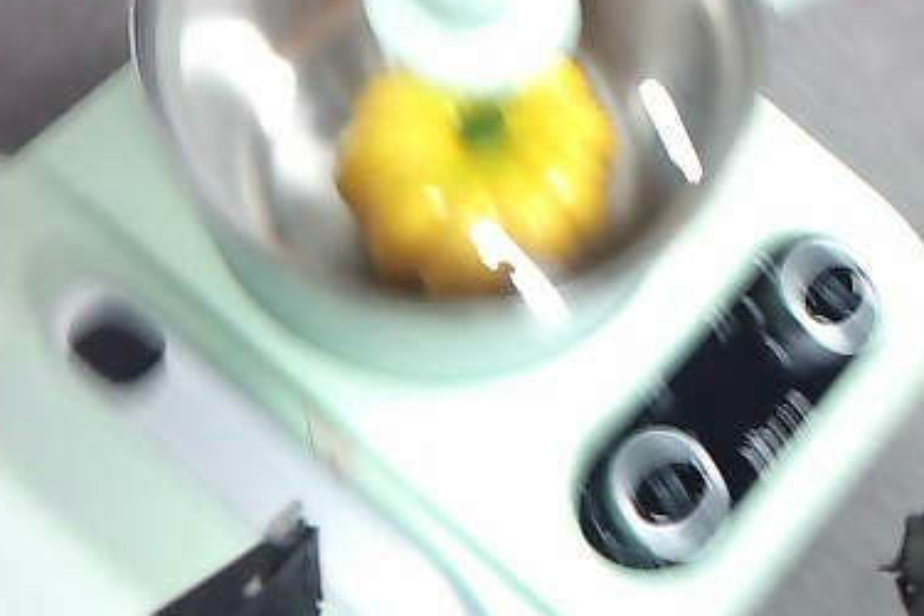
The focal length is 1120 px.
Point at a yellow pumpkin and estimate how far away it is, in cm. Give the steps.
Location: (444, 173)
Opposite edges: (338, 187), (609, 171)
Size in the image = √((609 − 338)² + (187 − 171)²) = 271 px
Real size ≈ 7.6 cm
Depth = focal length × real size / size in the image = 1120 × 7.6 / 271 = 31.4 cm
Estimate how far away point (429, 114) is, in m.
0.31
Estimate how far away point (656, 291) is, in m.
0.36
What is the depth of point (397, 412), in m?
0.34
